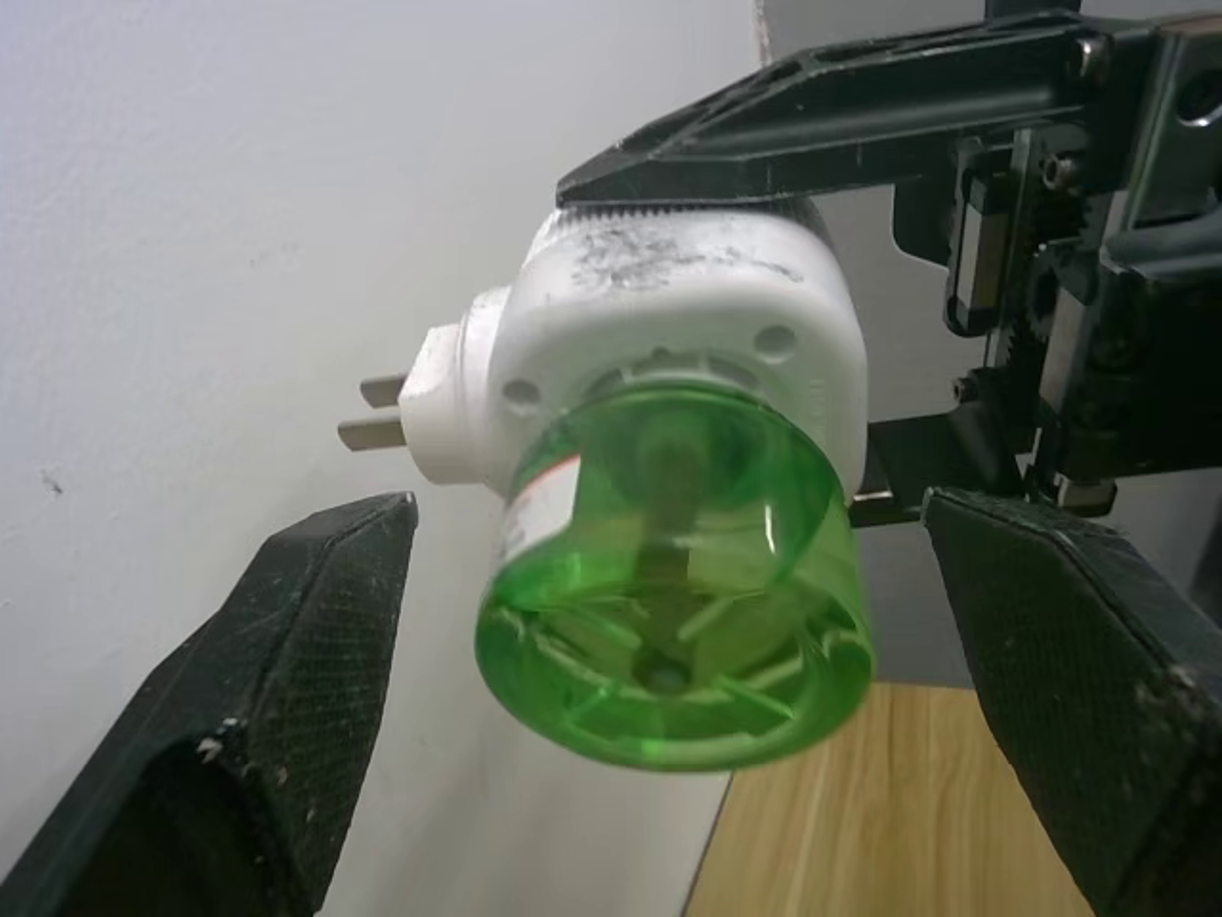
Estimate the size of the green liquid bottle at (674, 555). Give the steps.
Physical size: about 4.4 cm
Edges: (674, 384), (674, 768)
Size in the image = 768 - 384 = 384 px
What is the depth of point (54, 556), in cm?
13.4
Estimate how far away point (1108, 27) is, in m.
0.088
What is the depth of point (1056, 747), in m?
0.073
